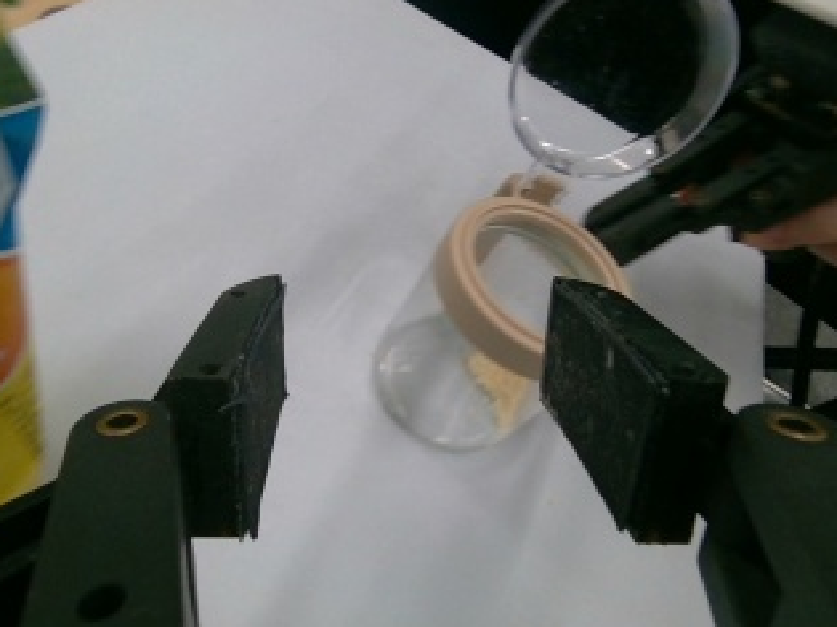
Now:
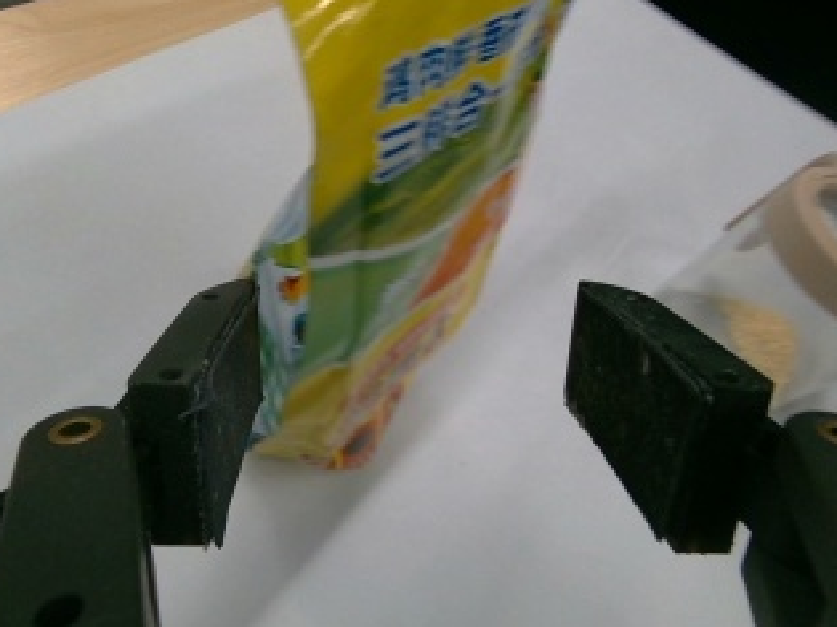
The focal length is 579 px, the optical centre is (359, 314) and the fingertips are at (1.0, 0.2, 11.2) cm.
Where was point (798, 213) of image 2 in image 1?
[454, 259]
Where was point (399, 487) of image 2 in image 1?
out of view
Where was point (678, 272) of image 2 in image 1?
[403, 306]
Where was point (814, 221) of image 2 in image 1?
[465, 267]
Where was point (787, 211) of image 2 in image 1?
[447, 256]
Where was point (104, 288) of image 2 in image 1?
out of view
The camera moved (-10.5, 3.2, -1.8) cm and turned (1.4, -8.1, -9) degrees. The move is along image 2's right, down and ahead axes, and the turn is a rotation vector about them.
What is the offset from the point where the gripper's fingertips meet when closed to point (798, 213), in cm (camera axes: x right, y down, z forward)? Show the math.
Match in image 1: (454, 259)
Lens distortion: small
With the camera's turn undone = (454, 259) rotated by (-1.4, 8.1, 9) degrees = (547, 294)
Shift in x = 547 - 798 = -251 px
Pixels from centre = 547 - 359 = 188 px
Depth = (focal length * move right - pixels from centre * move ahead) / shift = (579 * (-10.5) - 188 * (-1.8)) / (-251) = (-6079.5 - (-338.4)) / (-251) = -5741.1 / (-251) = 22.9 cm
Right of the camera ~ 17.6 cm
Down from the camera ~ -4.0 cm
Offset = (right, down, depth) - fingertips = (17.6, -4.0, 22.9) - (1.0, 0.2, 11.2) = (16.6, -4.2, 11.7) cm
Is that point where the fingertips would close? no
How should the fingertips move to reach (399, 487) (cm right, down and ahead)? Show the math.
Match in image 1: out of view, so can't triangulate
Depth ~ 21.5 cm
Right of the camera = (x - centre x) * depth / focal length = (399 - 359) * 21.5 / 579 = 1.5 cm
Down from the camera = (y - centre y) * depth / focal length = (487 - 314) * 21.5 / 579 = 6.4 cm
Offset = (right, down, depth) - fingertips = (1.5, 6.4, 21.5) - (1.0, 0.2, 11.2) = (0.5, 6.2, 10.3) cm
Is that point where the fingertips would close? no
